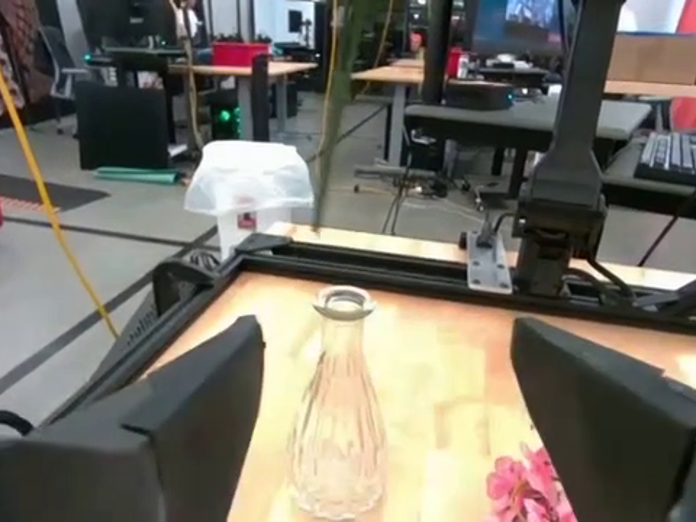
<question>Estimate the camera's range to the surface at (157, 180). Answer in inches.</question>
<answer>149.4 in.</answer>
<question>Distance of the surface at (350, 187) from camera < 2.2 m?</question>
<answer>Nope.</answer>
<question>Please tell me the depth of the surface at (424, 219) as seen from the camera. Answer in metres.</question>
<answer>3.245 m.</answer>
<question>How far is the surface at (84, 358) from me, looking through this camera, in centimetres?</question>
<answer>176.3 cm.</answer>
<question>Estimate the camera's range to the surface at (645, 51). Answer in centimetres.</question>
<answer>196.7 cm.</answer>
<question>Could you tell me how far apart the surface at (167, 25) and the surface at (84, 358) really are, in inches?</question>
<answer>118.6 in.</answer>
